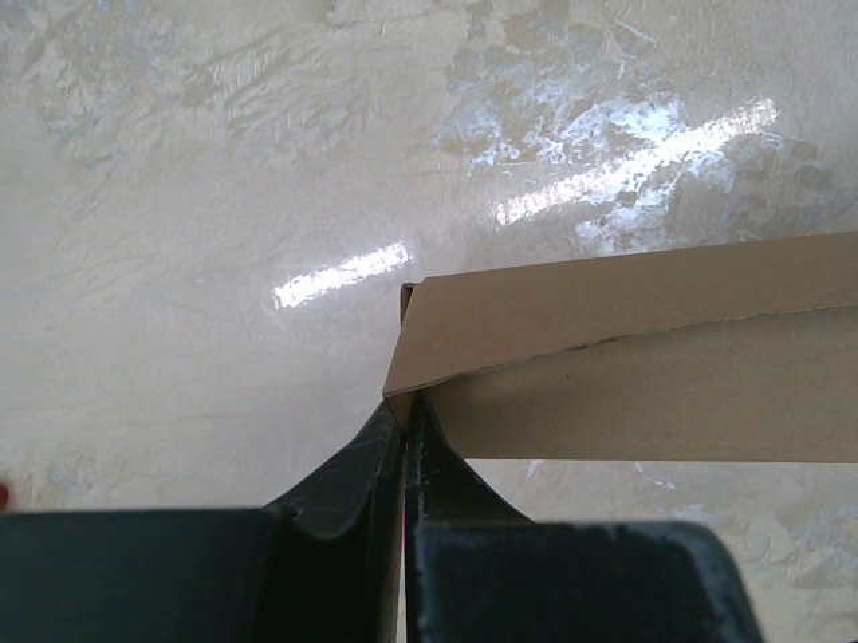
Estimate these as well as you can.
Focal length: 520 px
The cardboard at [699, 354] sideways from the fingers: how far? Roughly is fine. 8 centimetres to the right.
